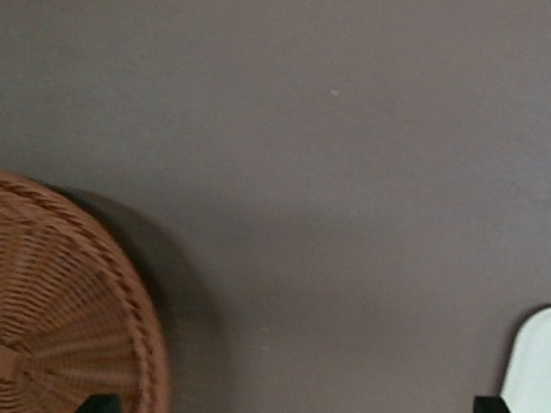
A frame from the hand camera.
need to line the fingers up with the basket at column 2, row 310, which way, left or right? For the basket at column 2, row 310, it's left.
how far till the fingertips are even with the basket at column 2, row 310 277 millimetres in the pointing direction.
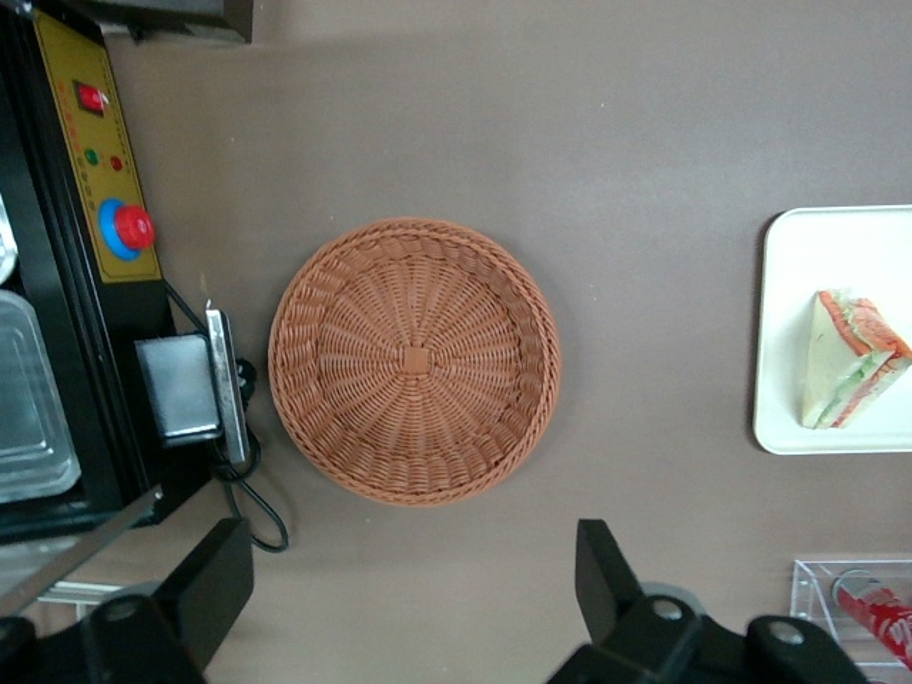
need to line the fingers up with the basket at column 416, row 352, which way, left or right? For the basket at column 416, row 352, it's left.
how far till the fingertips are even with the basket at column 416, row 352 423 millimetres in the pointing direction.
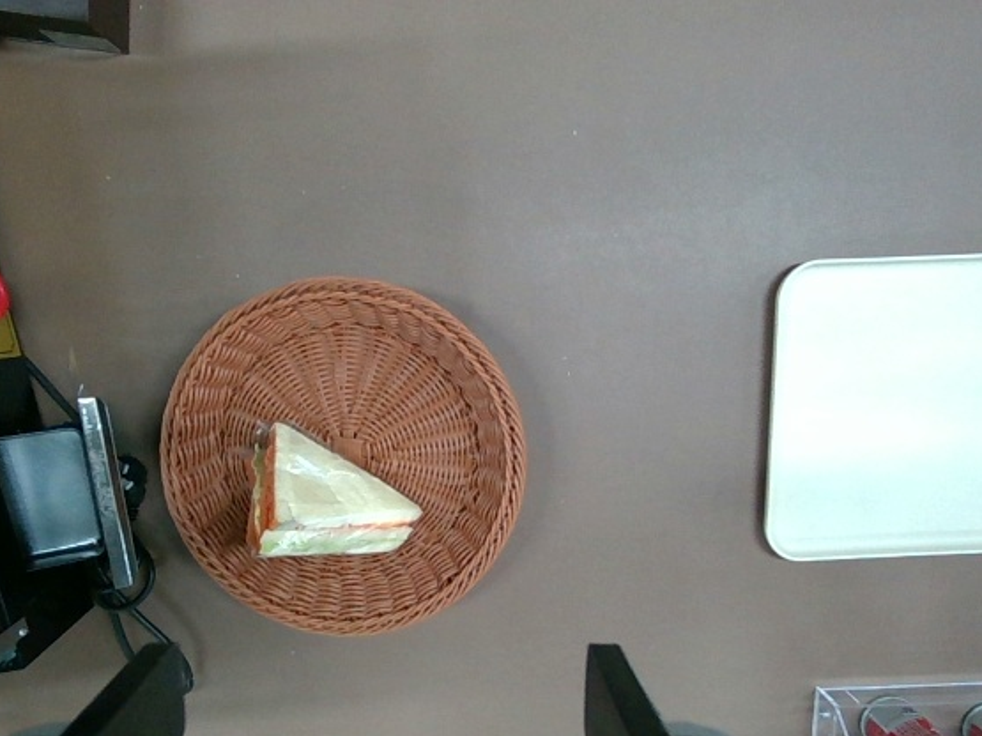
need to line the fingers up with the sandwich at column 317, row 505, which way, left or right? For the sandwich at column 317, row 505, it's left.
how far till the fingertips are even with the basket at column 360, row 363 420 millimetres in the pointing direction.
